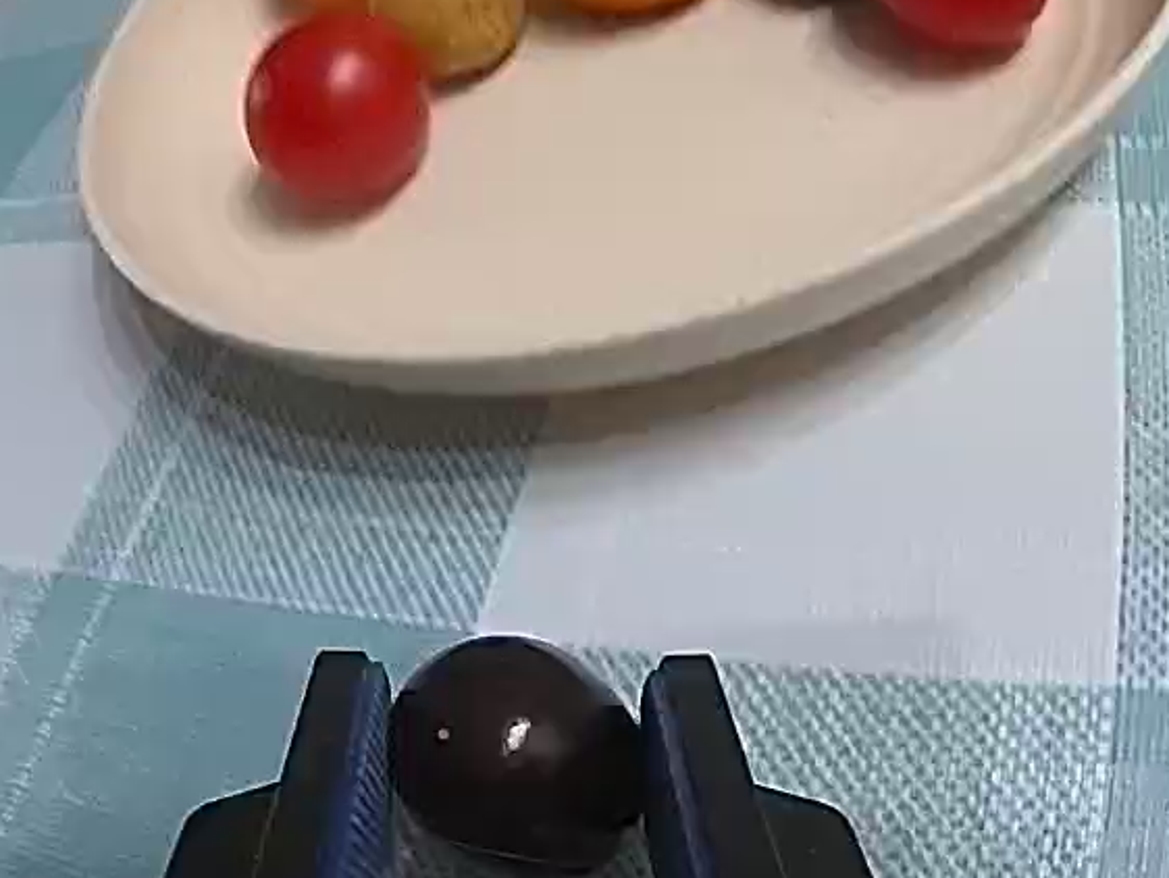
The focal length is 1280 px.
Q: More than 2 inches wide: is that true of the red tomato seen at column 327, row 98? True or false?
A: false
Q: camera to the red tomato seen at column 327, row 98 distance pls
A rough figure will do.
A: 8 inches
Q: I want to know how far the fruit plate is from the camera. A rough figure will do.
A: 7 inches
